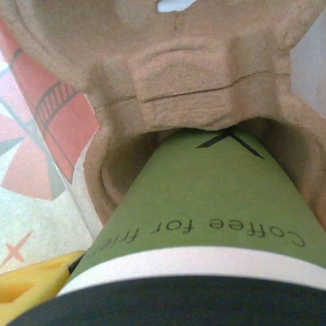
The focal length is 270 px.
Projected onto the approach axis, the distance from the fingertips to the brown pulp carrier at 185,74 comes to 2.6 cm.
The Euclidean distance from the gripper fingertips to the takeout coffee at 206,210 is 3.6 cm.
